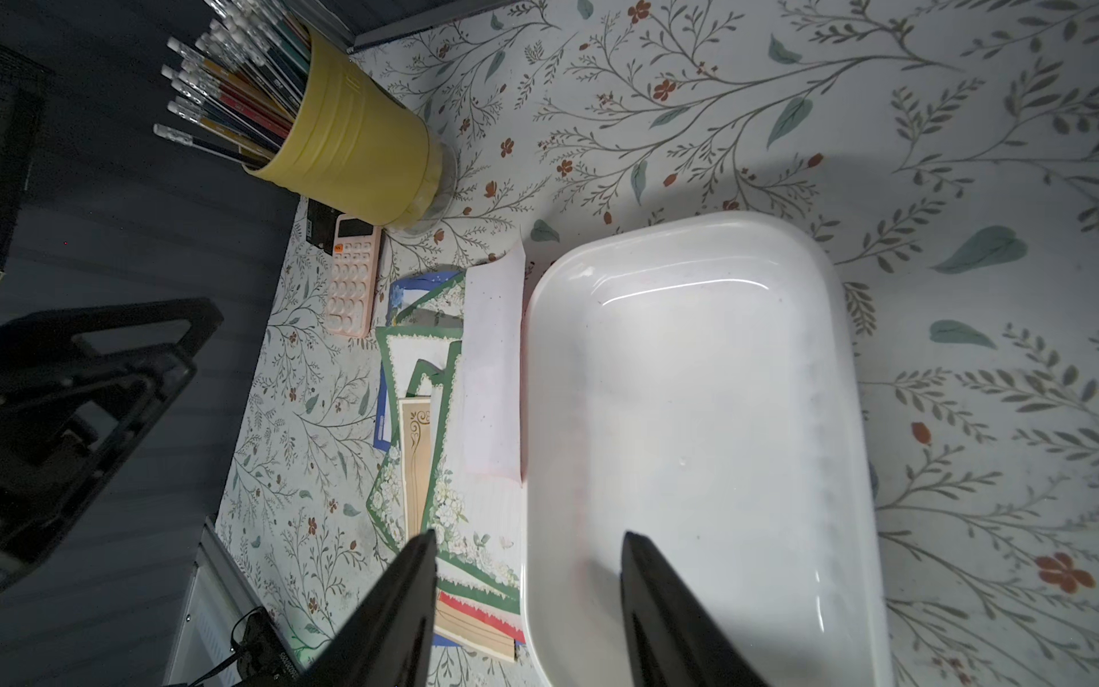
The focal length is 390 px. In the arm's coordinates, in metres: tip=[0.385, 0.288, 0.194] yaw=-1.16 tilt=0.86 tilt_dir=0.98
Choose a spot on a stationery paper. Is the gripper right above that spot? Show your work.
Stationery paper: at (494, 282)
Where the gripper would land: (535, 556)
Offset right in the image ≈ -0.118 m
Offset up in the image ≈ 0.132 m
Image right, in the arm's axes = (cos(yaw), sin(yaw)) = (cos(-1.16), sin(-1.16)) = (0.399, -0.917)
Image up, in the arm's axes = (-sin(yaw), cos(yaw)) = (0.917, 0.399)
Move = offset right · image right + offset up · image up = -0.118 · (0.399, -0.917) + 0.132 · (0.917, 0.399) = (0.074, 0.161) m
Target = tip + move = (0.385, 0.288) + (0.074, 0.161) = (0.459, 0.449) m
Length of the move = √(0.074² + 0.161²) = 0.177 m
Lined up (within 0.02 m)? 0.177 ≥ 0.02, so no
